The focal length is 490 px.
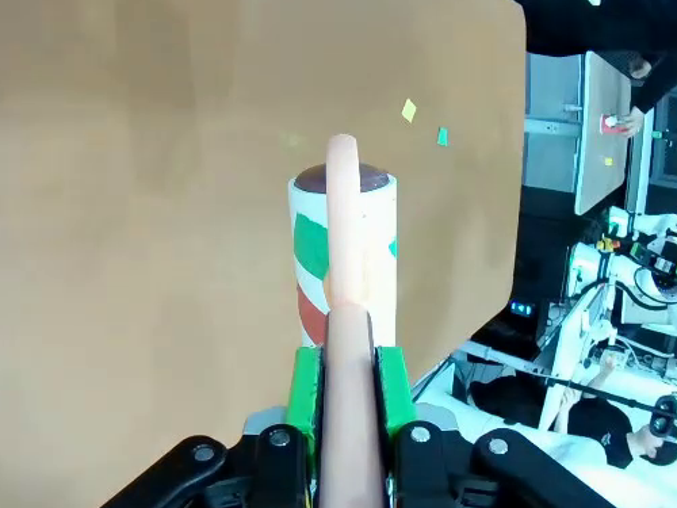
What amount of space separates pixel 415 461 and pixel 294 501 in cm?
2.9

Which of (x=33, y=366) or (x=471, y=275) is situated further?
(x=471, y=275)

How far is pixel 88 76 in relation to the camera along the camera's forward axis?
0.279 metres

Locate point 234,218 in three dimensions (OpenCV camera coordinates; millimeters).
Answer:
(-86, -29, 400)

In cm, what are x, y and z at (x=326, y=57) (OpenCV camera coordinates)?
(-1.1, -18.5, 44.0)

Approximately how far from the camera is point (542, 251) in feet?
5.676

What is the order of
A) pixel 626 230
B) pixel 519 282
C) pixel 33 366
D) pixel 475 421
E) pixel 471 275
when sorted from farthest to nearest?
1. pixel 626 230
2. pixel 519 282
3. pixel 475 421
4. pixel 471 275
5. pixel 33 366

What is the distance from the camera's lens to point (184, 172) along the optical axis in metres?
0.354

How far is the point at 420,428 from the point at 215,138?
31.1 centimetres

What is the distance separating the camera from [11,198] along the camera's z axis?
257 millimetres

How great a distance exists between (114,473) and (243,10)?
38.9 centimetres

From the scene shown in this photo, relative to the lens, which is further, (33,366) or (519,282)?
(519,282)

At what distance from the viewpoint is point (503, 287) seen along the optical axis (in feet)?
3.002

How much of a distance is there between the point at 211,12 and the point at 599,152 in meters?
1.792

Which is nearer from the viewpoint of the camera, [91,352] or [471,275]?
[91,352]

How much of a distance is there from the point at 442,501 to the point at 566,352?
2069 mm

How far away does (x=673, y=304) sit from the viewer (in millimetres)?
800

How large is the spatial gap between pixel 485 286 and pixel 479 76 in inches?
14.35

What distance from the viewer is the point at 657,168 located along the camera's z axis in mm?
3710

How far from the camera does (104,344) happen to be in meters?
0.327

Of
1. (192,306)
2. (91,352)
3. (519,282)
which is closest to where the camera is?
(91,352)

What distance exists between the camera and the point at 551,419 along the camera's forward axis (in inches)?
78.38

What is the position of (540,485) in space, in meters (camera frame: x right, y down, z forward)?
(0.044, 0.051, 0.094)
